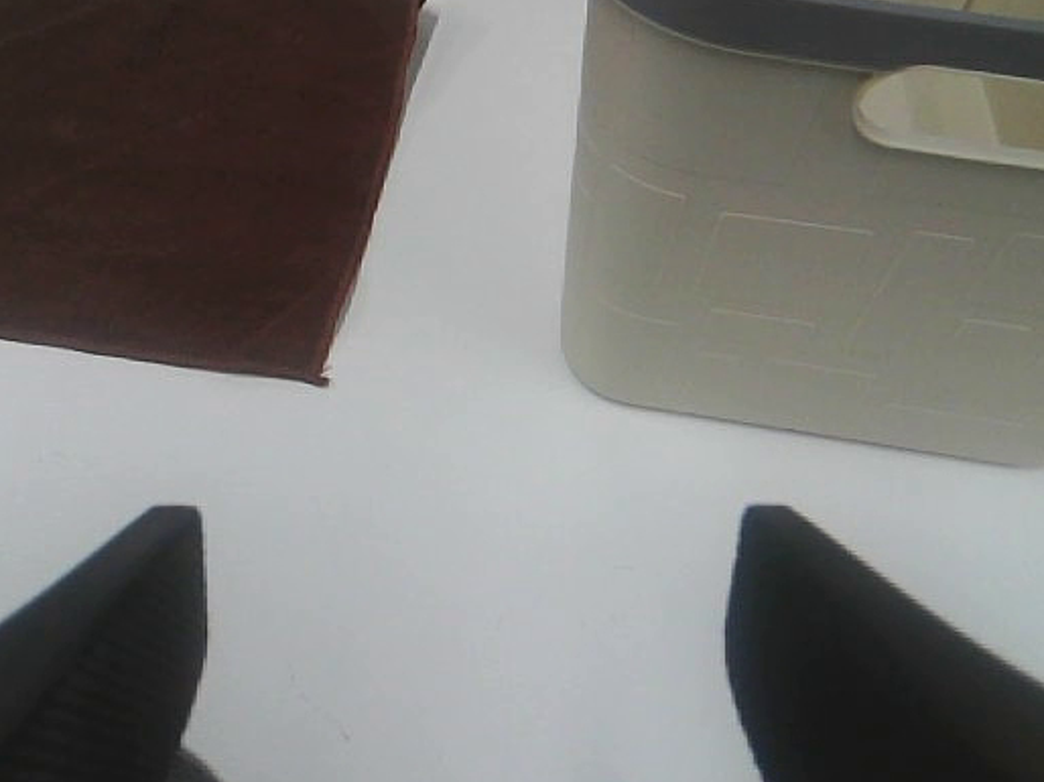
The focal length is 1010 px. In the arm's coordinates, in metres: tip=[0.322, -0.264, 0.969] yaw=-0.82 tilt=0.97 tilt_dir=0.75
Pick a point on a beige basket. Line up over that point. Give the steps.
Beige basket: at (835, 289)
Spot straight below the gripper: below the image
Error right in the image ≈ 0.127 m
Error up in the image ≈ 0.155 m
Image right, in the arm's axes = (cos(yaw), sin(yaw)) = (cos(-0.82), sin(-0.82)) = (0.682, -0.731)
Image up, in the arm's axes = (-sin(yaw), cos(yaw)) = (0.731, 0.682)
Move = error right * image right + error up * image up = 0.127 * (0.682, -0.731) + 0.155 * (0.731, 0.682) = (0.200, 0.013) m
Target = tip + move = (0.322, -0.264) + (0.200, 0.013) = (0.522, -0.251) m
Length of the move = sqrt(0.200^2 + 0.013^2) = 0.200 m
Lined up to begin with (within 0.02 m)? 0.200 >= 0.02, so no
